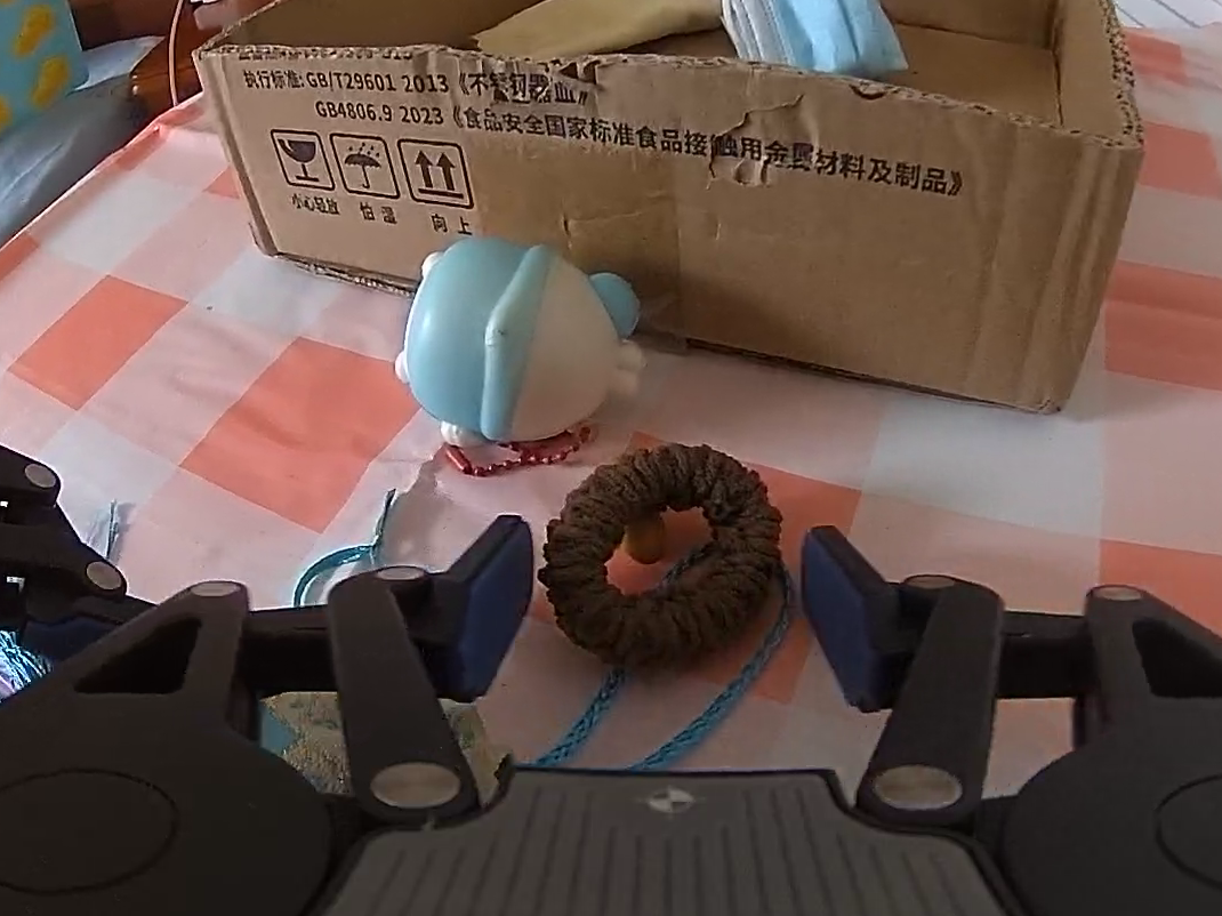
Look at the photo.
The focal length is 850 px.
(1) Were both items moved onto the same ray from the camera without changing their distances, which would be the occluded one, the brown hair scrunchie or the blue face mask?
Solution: the blue face mask
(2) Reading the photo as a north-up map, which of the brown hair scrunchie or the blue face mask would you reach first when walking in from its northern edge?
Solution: the blue face mask
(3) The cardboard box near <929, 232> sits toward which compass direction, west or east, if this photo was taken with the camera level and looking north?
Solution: east
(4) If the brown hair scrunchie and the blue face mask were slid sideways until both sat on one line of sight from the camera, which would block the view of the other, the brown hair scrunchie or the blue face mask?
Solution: the brown hair scrunchie
